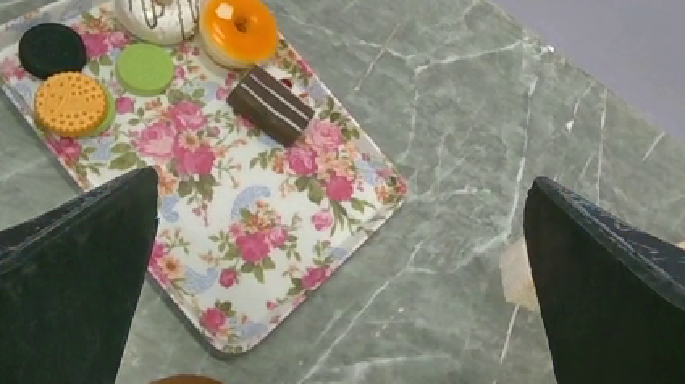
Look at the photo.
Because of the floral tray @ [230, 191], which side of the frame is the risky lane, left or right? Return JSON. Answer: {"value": "left"}
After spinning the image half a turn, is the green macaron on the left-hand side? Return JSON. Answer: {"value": "no"}
